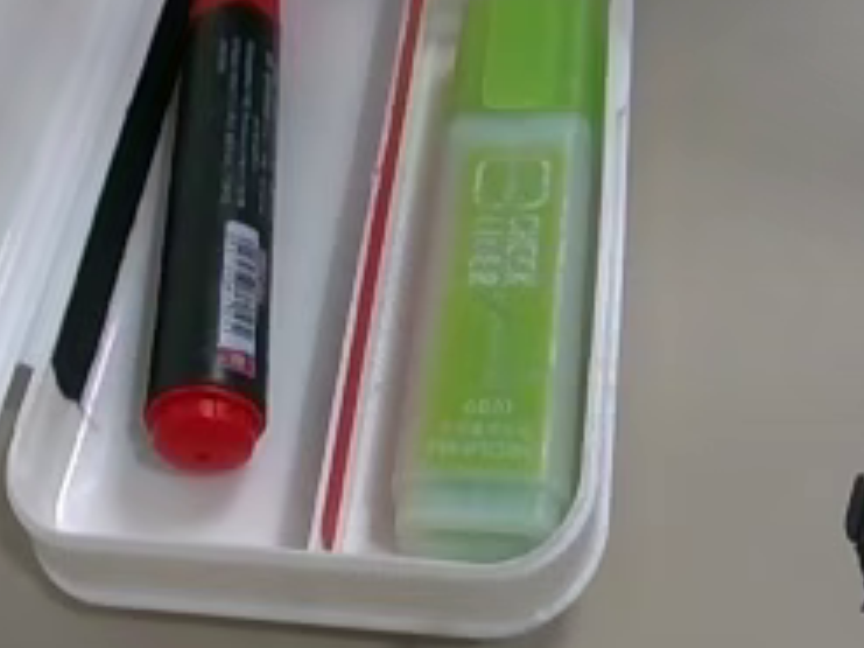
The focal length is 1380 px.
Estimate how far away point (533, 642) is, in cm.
19.3
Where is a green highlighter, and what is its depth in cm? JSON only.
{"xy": [491, 439], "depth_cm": 19.8}
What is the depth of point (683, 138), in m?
0.241
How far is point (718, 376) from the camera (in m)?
0.211
